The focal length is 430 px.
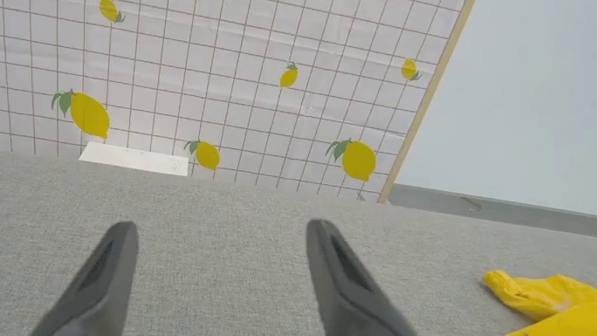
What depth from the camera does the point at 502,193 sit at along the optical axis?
138.7 centimetres

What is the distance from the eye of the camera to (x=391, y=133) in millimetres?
994

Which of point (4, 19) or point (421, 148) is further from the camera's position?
point (421, 148)

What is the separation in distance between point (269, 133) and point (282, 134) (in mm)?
29

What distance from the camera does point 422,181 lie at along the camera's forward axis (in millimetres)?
1310

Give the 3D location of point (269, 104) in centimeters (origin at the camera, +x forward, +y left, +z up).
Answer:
(90.0, 6.2, 13.2)

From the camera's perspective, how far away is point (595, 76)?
126.3cm

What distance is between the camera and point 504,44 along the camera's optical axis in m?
1.164

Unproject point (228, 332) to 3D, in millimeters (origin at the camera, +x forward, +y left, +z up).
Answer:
(231, 38, -92)

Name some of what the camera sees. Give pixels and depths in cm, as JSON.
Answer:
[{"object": "lemon-patterned tiled wall", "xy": [137, 36], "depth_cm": 77.8}]

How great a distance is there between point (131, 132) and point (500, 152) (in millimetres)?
1005

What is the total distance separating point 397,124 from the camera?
3.237ft

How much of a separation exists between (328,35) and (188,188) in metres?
0.576

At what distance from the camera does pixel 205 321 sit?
0.232m

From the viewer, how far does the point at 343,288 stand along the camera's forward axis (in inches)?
3.38

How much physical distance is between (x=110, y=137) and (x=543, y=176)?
47.94 inches

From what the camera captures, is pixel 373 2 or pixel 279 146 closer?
pixel 373 2

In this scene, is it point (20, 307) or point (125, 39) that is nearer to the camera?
point (20, 307)
